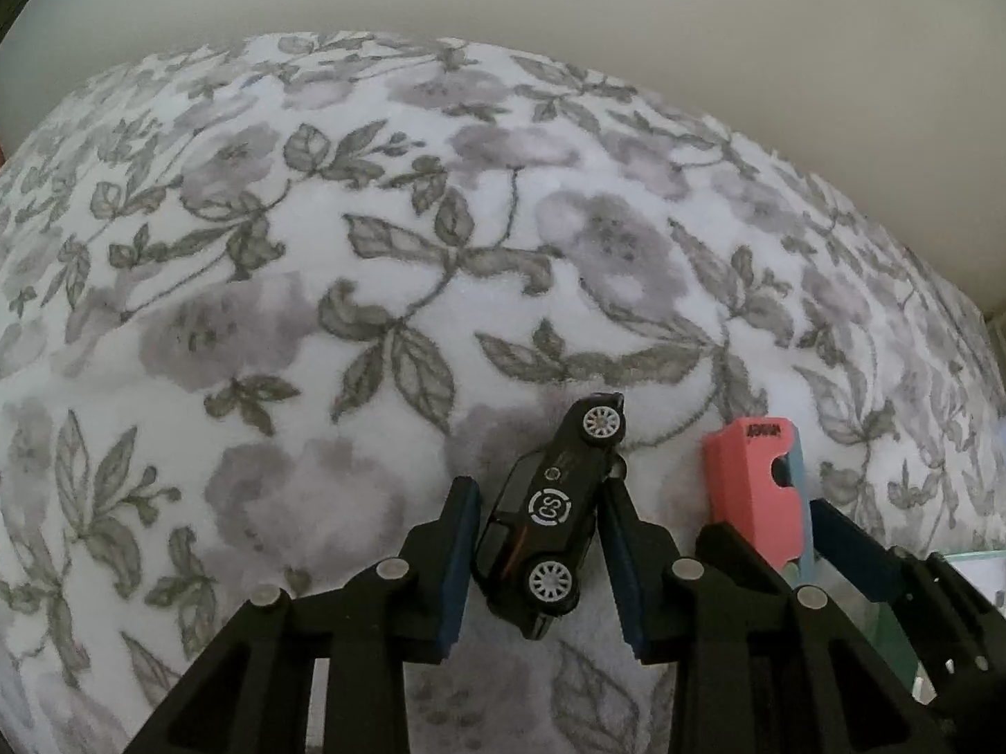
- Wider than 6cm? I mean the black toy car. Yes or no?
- no
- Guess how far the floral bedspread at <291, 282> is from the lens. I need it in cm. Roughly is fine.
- Looks like 14cm.
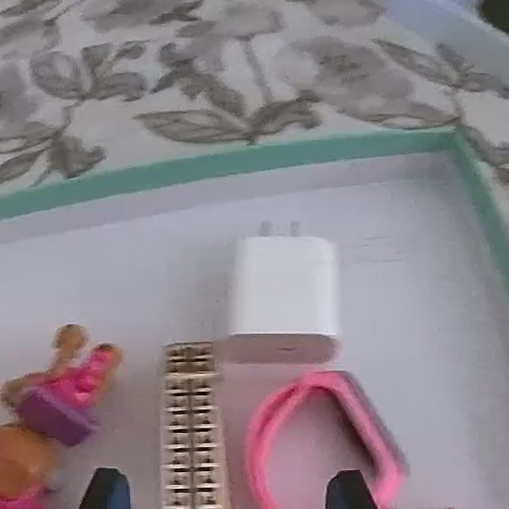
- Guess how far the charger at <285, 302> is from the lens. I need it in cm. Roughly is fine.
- Looks like 20cm.
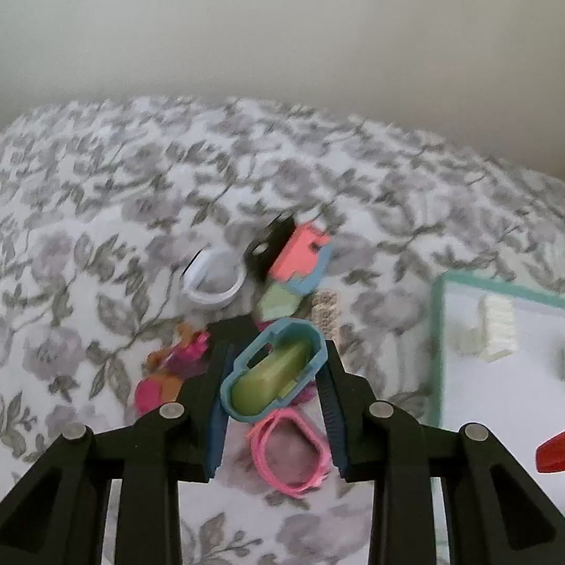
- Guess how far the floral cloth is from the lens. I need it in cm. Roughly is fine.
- Looks like 27cm.
